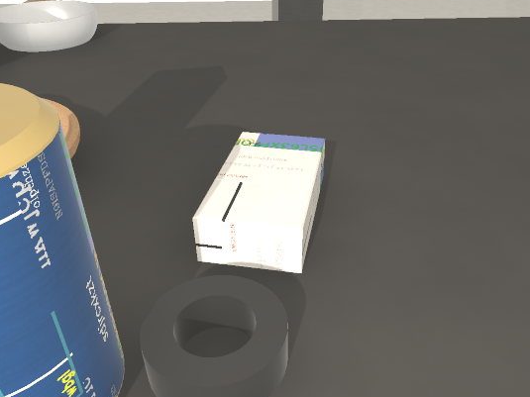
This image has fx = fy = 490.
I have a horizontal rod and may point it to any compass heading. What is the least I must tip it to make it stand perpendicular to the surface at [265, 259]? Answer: 0 degrees
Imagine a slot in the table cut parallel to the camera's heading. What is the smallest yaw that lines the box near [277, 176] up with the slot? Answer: 13 degrees
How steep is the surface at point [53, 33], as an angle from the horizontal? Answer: 81 degrees
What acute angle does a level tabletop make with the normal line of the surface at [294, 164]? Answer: 90 degrees
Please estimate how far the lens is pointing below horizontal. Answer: 33 degrees
